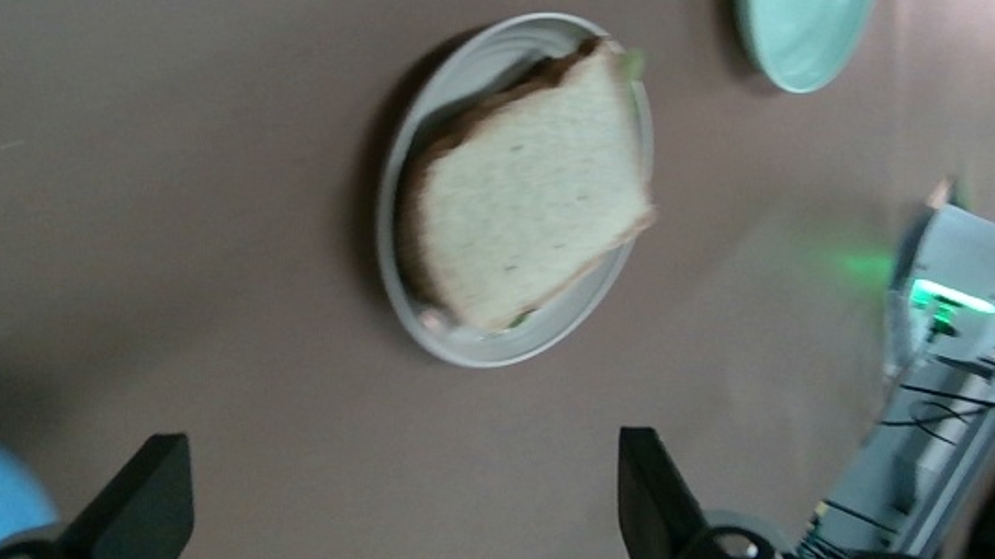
In image terms, is the slice left of the end effector? -> no
Project the fingertip-to-slice vector onto the approach axis: how long is it? -> 19.1 cm
How far is the slice displaced vertically from the end effector's aim, in the end effector frame? -> 3.8 cm up
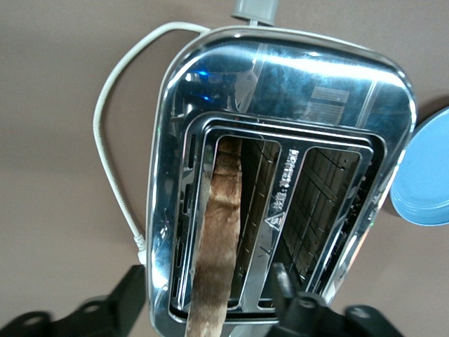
In image terms, is the blue plate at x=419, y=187 left of the end effector? -> no
Project the fingertip-to-blue plate vector onto the approach axis: how long is it? -> 24.1 cm
How far is the blue plate displaced vertically from the end effector's aim, in the end effector frame? -> 1.7 cm up
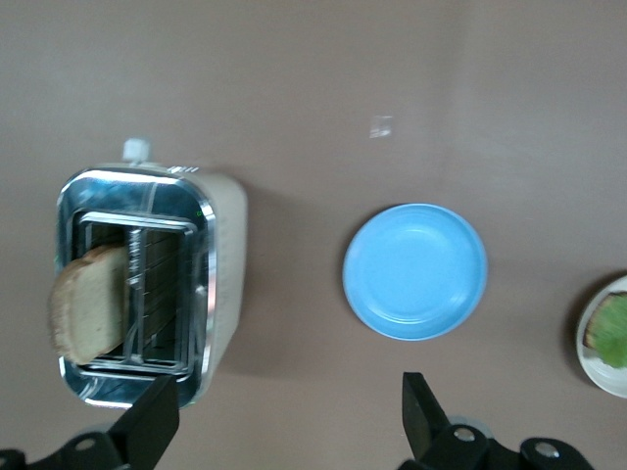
In image terms, is the slice at x=88, y=304 left of the end effector? -> yes
Project the fingertip-to-blue plate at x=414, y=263 vector onto the approach axis: how long is it? -> 38.1 cm
How far is the toaster displaced vertically from the end effector's aim, in the end effector frame? -> 6.7 cm up
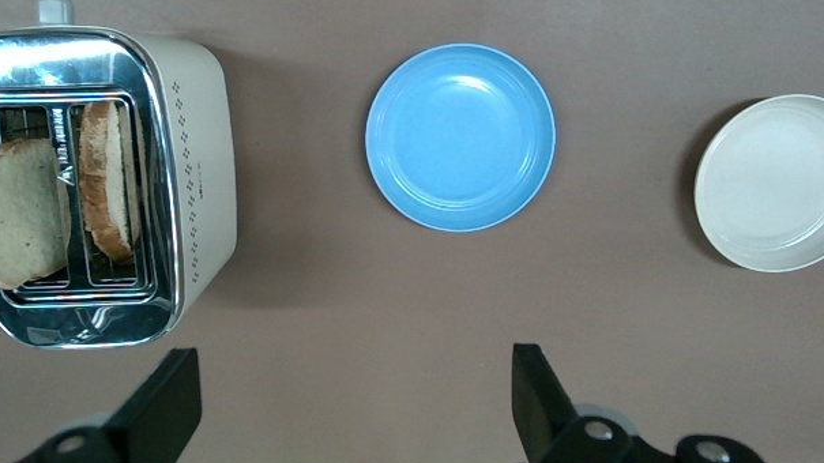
In image terms, is the blue plate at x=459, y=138 left of the end effector? -> no
Project the fingertip-to-slice at x=11, y=217 vector onto the approach axis: how long is it? -> 20.7 cm
How far is the toaster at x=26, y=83 displaced vertically from the end effector's aim, in the end effector frame? -> 9.7 cm up
